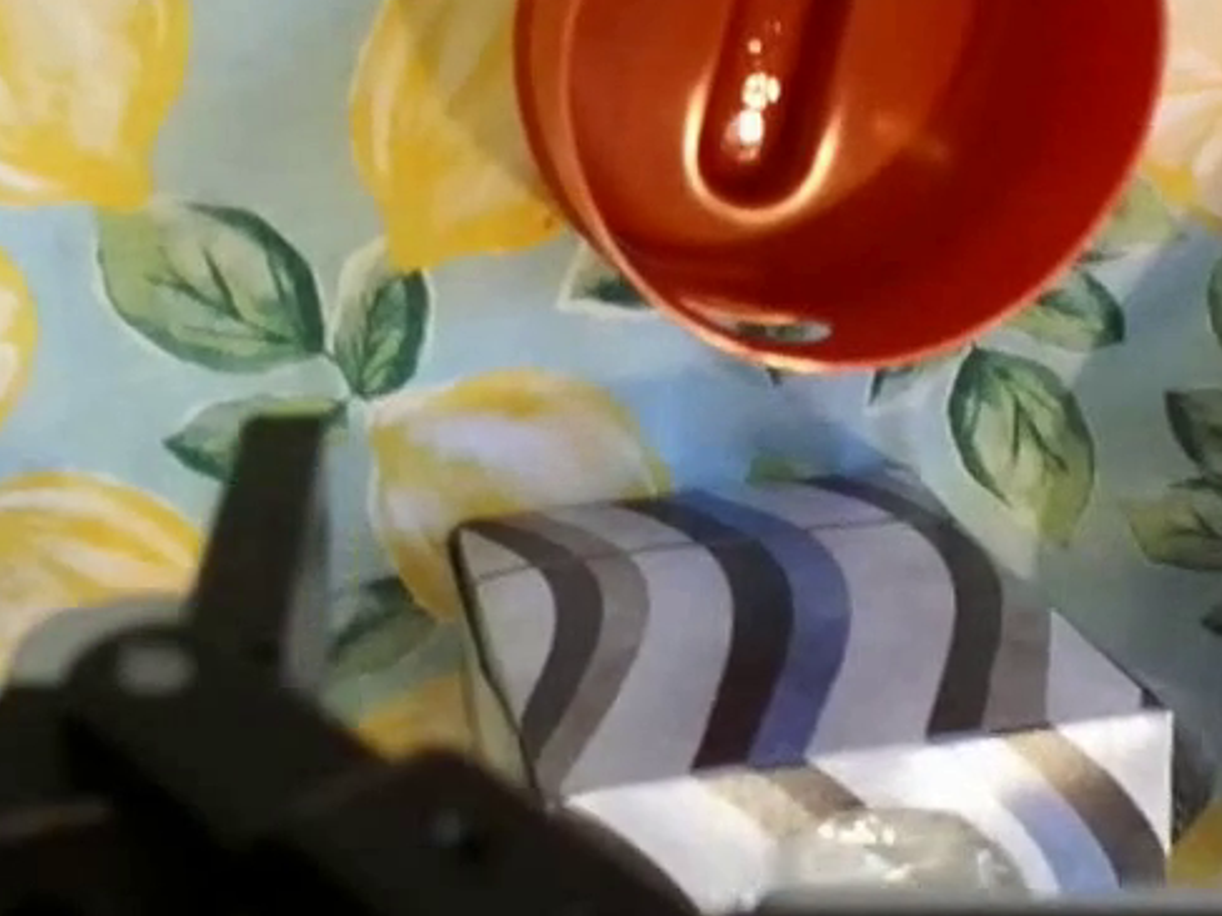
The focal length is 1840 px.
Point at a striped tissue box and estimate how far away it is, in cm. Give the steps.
Location: (764, 626)
Edges: (479, 666), (1020, 586)
Size in pixels = sqrt((1020 - 479)**2 + (666 - 586)**2) = 547 px
Physical size ~ 11.1 cm
Distance = focal length * physical size / size in pixels = 1840 * 11.1 / 547 = 37.3 cm
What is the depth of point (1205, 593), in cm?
46.5
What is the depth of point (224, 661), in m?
0.12
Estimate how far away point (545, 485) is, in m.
0.43
